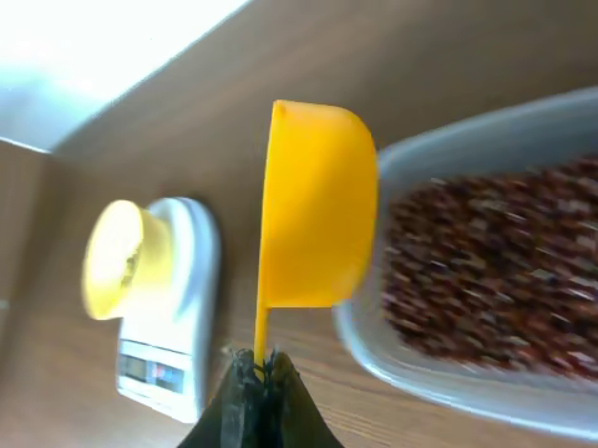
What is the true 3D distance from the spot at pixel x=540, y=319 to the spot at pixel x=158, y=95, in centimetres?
approximately 60.7 centimetres
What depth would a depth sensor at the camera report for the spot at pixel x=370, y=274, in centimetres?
approximately 22.6 centimetres
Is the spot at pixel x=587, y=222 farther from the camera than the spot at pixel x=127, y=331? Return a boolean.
false
